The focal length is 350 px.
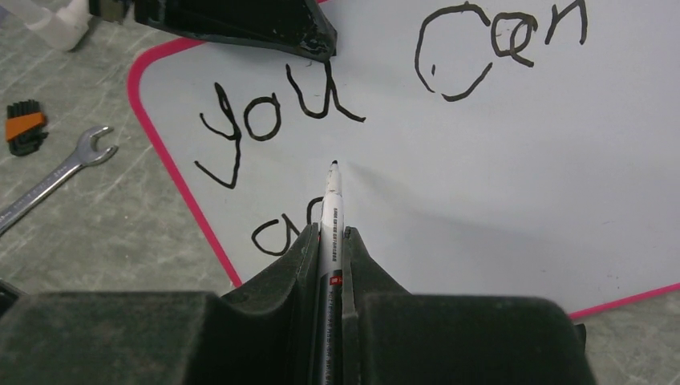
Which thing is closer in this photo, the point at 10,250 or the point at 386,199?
the point at 386,199

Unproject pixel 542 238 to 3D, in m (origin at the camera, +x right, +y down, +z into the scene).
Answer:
(0.137, 0.033, 0.242)

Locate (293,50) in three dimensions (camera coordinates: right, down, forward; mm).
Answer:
(-26, -69, 171)

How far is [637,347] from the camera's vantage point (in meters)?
0.29

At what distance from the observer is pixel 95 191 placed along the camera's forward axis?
402 millimetres

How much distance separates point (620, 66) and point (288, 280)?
215 mm

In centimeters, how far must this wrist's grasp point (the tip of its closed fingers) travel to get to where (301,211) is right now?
7.4

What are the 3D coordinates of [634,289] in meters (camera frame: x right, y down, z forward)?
(0.230, 0.079, 0.275)

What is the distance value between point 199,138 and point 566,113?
211 mm

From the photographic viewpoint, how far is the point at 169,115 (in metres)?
0.18

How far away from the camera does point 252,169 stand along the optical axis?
0.671 ft

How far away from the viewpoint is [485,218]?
23.0 centimetres

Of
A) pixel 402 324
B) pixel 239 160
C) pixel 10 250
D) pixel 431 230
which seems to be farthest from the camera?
pixel 10 250

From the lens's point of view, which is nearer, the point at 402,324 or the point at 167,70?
the point at 402,324

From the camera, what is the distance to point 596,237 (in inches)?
9.63

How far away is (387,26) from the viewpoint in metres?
0.18

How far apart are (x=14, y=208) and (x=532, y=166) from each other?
541 mm

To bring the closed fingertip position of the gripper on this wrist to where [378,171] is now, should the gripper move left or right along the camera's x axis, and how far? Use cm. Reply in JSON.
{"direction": "right", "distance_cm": 2.5}

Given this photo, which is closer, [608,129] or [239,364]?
[239,364]

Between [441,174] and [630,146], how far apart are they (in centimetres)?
11.7

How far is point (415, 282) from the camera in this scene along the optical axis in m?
0.25

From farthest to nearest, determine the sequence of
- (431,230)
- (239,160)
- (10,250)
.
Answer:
(10,250) → (431,230) → (239,160)

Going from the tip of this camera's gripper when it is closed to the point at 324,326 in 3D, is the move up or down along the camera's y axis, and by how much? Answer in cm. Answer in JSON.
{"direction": "down", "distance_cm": 2.0}

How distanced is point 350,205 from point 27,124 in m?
0.47

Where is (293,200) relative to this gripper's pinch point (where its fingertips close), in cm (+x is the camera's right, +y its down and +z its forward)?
(-2.7, -1.3, 6.7)

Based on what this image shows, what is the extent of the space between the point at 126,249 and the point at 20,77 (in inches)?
12.20

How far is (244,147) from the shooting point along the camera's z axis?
0.20 meters
